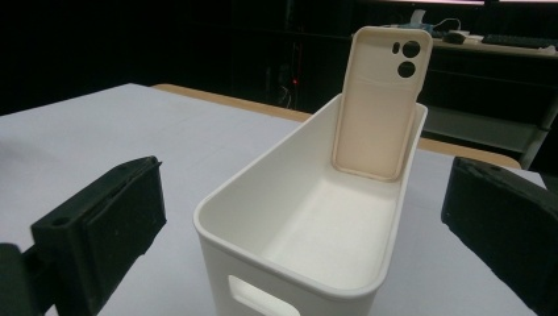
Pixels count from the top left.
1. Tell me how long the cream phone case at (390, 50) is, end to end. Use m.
0.170
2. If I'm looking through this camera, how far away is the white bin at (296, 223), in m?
0.280
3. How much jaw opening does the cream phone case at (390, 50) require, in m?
0.081
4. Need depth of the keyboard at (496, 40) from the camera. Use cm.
119.1
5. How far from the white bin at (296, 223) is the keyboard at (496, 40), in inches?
54.9
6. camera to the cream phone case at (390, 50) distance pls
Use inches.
12.3
